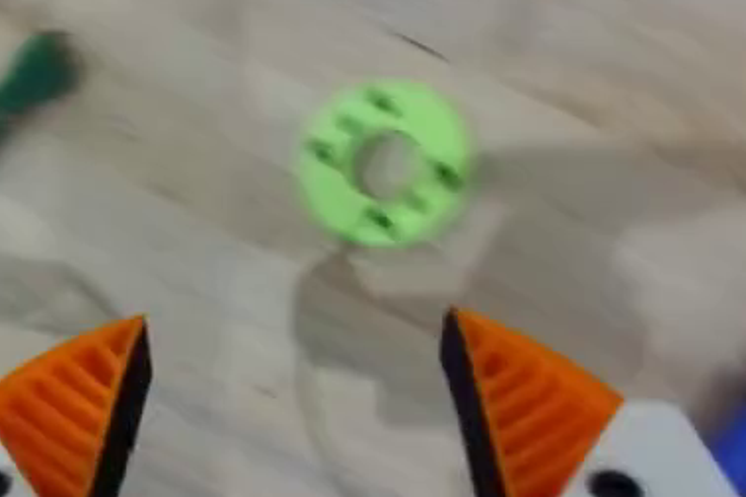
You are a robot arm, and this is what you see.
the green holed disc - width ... 8.9 cm.
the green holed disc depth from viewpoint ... 37.7 cm.
